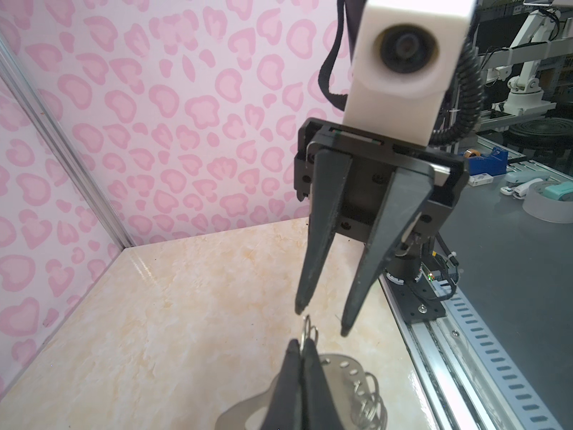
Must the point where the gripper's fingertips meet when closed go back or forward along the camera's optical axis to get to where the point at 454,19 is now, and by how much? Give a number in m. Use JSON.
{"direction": "back", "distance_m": 0.023}

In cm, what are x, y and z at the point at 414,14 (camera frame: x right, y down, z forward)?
(4.1, -6.0, 7.5)

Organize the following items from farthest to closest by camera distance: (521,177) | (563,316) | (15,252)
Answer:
1. (521,177)
2. (15,252)
3. (563,316)

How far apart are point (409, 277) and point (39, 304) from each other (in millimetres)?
789

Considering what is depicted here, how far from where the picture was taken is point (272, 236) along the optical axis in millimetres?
672

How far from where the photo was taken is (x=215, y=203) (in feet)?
2.52

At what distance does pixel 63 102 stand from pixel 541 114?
5.308 ft

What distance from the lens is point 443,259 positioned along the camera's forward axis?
0.47 metres

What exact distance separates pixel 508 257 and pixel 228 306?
0.57 m

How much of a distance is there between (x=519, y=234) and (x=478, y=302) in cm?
21.5

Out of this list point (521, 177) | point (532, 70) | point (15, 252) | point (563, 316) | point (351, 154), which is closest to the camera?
point (351, 154)

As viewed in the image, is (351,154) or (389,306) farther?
(389,306)

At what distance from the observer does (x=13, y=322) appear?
514mm

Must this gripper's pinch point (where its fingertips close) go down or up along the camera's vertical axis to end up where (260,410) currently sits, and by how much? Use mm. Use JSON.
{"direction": "down", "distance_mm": 210}

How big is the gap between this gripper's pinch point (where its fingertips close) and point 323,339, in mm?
353

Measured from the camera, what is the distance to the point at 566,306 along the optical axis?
360mm

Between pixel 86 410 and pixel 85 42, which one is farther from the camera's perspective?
pixel 85 42

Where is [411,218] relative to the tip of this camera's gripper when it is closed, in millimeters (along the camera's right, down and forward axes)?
(56, -49, 18)

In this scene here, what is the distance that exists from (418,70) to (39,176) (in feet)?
2.70

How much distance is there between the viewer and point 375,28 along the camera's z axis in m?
0.08

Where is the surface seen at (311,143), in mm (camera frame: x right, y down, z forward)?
(15, -39, 140)

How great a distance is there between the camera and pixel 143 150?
683mm

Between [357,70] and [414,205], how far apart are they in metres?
0.06

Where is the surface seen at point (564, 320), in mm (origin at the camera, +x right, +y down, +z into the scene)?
(426, 150, 345)

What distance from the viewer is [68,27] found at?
0.55 m

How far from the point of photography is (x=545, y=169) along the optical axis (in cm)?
63.2

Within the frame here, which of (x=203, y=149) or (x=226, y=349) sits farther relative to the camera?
(x=203, y=149)
